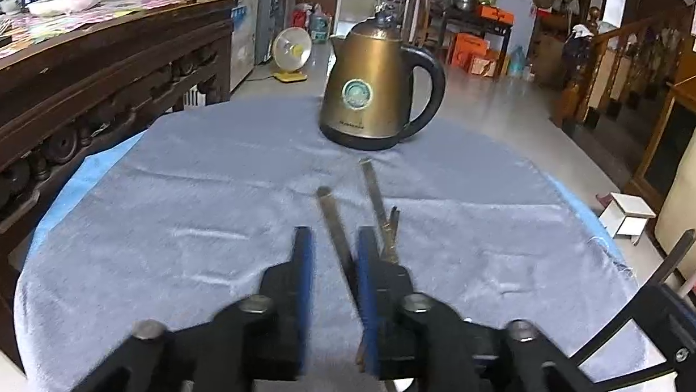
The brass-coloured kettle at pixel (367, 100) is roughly 20.0 centimetres across.
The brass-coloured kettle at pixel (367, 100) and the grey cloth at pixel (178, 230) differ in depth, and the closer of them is the grey cloth.
